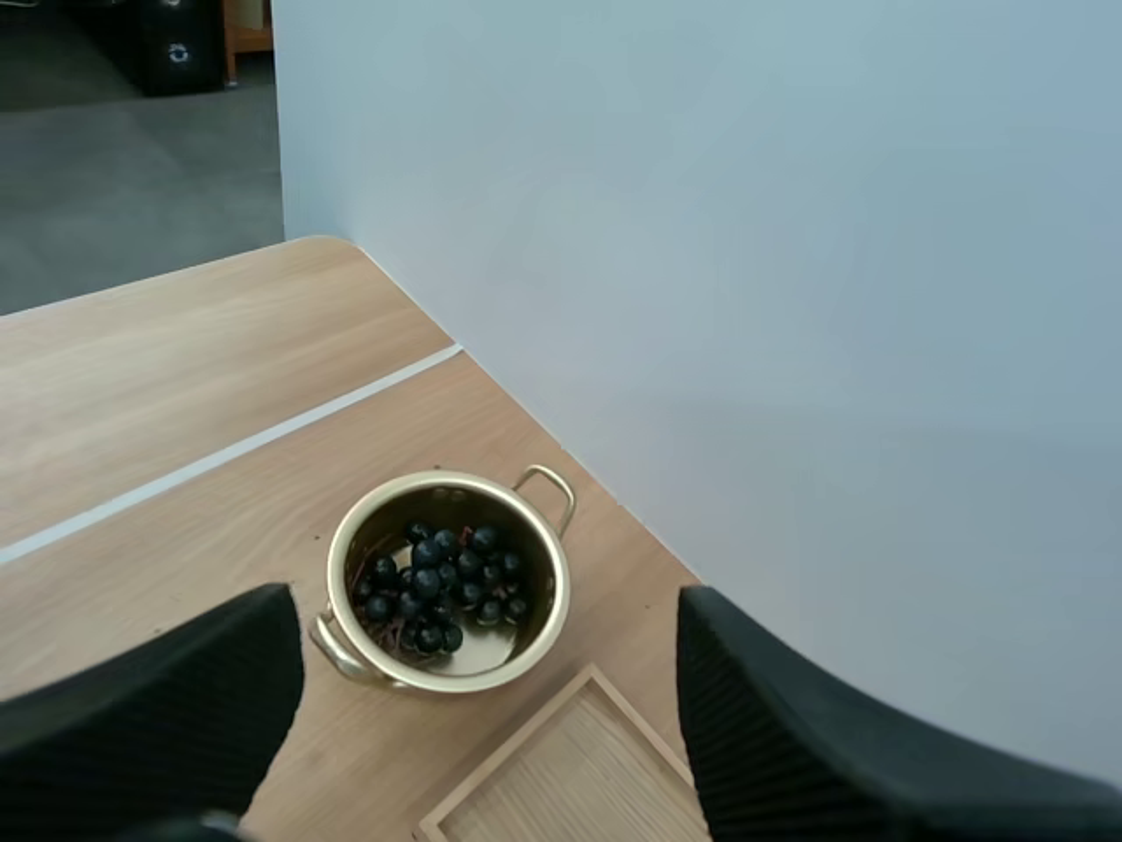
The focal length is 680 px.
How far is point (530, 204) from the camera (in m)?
0.555
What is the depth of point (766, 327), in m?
0.455
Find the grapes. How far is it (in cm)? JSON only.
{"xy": [439, 583], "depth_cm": 46.5}
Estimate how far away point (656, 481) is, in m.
0.594
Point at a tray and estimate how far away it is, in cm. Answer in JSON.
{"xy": [561, 770], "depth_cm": 46.1}
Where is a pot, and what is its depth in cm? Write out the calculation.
Location: (358, 535)
Endpoints: (326, 568), (569, 585)
Span in the image = sqrt((569 - 326)^2 + (585 - 568)^2) = 244 px
True span ≈ 16.5 cm
Distance from the camera = focal length * true span / span in the image = 680 * 16.5 / 244 = 46.0 cm
